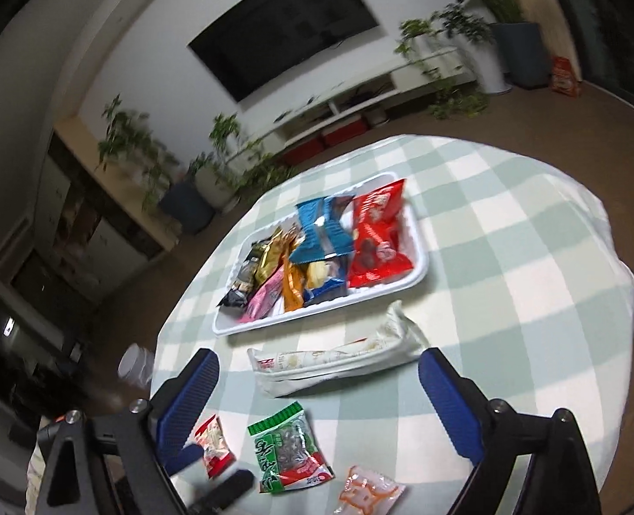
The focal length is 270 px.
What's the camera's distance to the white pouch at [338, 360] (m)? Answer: 0.20
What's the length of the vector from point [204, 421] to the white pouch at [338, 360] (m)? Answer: 0.21
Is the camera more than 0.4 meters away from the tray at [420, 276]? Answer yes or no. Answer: no
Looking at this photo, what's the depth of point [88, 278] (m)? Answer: 3.55
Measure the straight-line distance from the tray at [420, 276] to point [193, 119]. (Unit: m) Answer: 2.59
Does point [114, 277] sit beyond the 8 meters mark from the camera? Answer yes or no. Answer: no
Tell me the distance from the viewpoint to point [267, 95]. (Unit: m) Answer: 1.94
